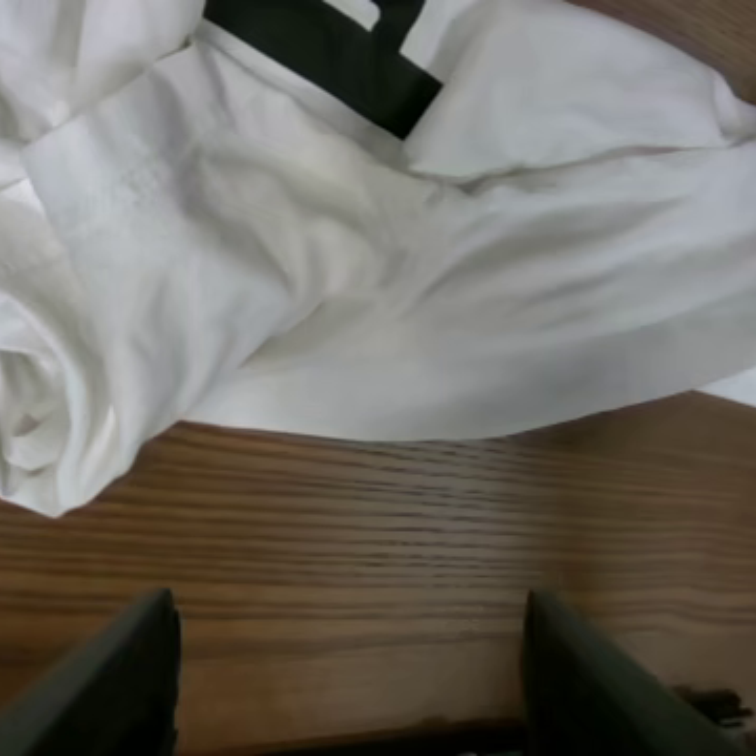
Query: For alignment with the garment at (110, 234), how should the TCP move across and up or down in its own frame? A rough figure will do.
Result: 0.06 m to the left, 0.03 m up.
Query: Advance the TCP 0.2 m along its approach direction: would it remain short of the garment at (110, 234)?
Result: No.
